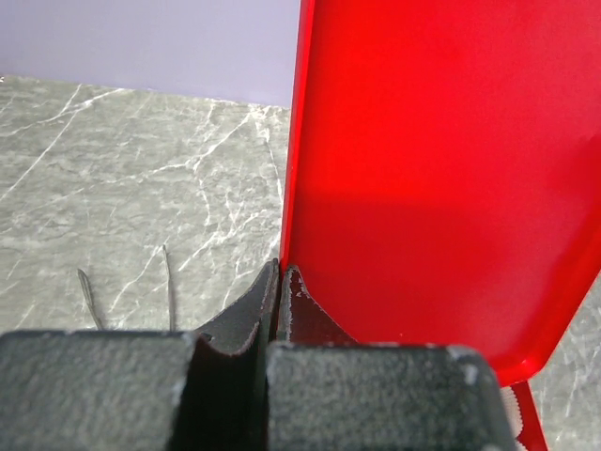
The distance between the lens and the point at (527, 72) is 0.145 m.
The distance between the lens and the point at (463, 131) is 0.147 m.
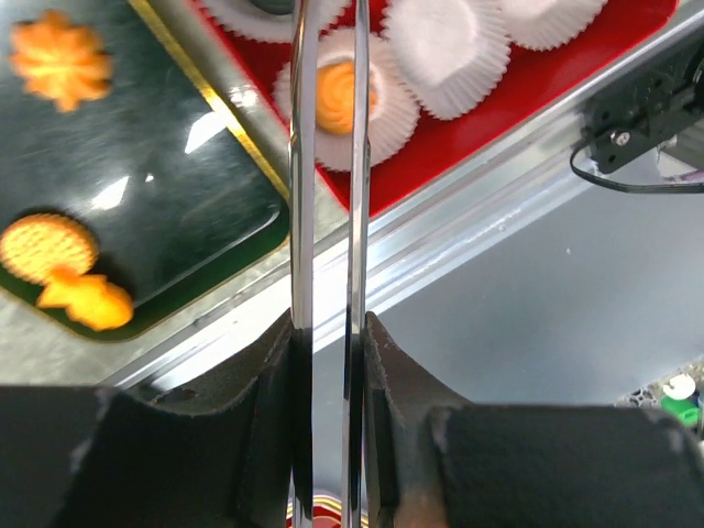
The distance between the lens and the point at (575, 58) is 0.237 m.
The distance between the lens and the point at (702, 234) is 0.425 m.
